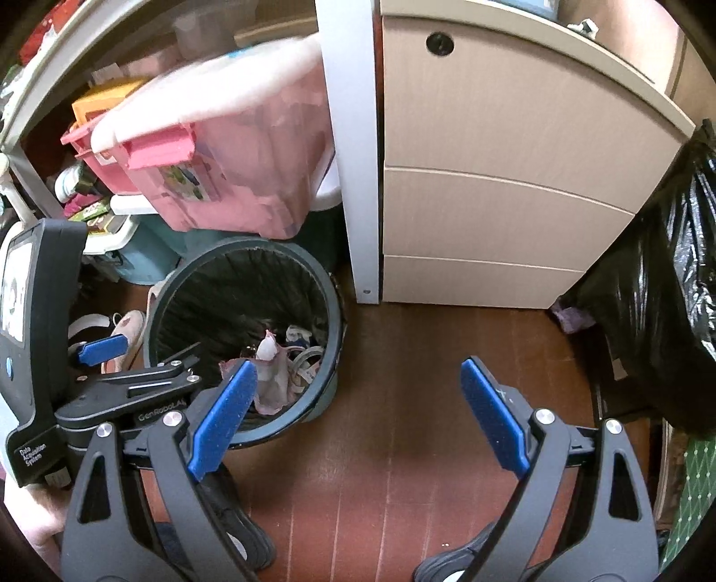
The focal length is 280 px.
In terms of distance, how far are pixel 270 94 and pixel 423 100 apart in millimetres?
138

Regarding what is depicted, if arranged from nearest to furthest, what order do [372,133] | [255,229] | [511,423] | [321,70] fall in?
[511,423] < [321,70] < [372,133] < [255,229]

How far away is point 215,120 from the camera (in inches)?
6.63

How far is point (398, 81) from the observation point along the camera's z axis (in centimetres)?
19.4

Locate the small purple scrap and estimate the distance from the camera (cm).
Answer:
(572, 314), 48.4 cm

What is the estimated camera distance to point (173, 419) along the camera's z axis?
6.4cm

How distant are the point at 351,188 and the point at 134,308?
2.611 ft

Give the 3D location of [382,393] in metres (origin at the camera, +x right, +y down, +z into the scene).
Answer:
(0.048, 0.211, 0.528)

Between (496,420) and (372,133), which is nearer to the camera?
(496,420)

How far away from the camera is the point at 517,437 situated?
0.205ft

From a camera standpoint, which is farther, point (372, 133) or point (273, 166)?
point (372, 133)

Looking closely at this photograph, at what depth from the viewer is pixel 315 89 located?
237mm

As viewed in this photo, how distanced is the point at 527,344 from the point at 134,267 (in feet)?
3.487

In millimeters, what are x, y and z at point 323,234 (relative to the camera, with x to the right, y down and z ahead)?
(-71, -108, 545)

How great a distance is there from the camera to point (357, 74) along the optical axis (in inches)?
8.08

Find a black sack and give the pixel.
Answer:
[672,277]

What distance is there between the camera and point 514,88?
170 mm

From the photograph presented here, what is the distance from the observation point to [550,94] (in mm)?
161

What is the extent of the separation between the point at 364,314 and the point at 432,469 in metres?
0.366
